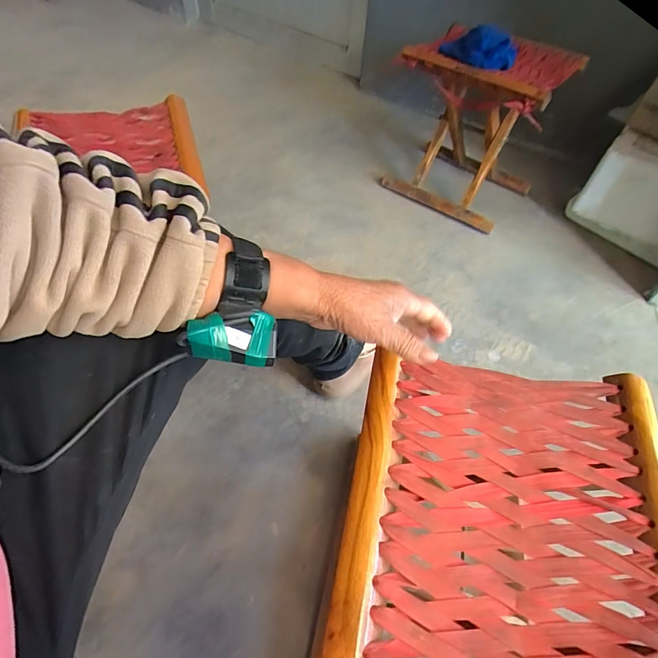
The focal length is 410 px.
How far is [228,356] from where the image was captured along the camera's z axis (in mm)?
324

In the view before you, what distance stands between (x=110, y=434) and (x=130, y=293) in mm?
122

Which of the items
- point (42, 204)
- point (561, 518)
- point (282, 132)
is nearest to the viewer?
point (42, 204)

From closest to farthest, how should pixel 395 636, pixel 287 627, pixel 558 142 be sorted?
pixel 395 636, pixel 287 627, pixel 558 142

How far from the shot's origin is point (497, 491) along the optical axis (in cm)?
33.7

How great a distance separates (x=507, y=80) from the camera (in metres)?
0.765

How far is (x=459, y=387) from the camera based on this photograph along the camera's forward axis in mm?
386

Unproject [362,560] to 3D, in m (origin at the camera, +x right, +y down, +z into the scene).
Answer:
(0.024, 0.166, 0.296)

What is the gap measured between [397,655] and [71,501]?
251 millimetres

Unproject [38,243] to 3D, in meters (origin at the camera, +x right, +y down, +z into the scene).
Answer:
(-0.168, -0.050, 0.240)

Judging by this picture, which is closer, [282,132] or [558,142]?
[558,142]

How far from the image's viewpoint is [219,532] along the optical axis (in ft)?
1.859

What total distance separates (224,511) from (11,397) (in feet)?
1.186

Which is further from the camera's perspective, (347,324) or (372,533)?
(347,324)

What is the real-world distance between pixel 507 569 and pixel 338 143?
1206mm

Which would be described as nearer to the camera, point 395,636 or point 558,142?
point 395,636

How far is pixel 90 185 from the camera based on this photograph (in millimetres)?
249

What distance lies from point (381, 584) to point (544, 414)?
8.08 inches

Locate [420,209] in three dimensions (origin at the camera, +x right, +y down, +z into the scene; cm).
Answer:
(22.6, -29.5, 101.6)

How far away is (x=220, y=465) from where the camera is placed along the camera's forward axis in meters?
0.622

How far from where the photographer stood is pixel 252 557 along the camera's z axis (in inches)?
21.62

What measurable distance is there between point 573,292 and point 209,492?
793 millimetres

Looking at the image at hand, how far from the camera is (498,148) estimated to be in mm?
931
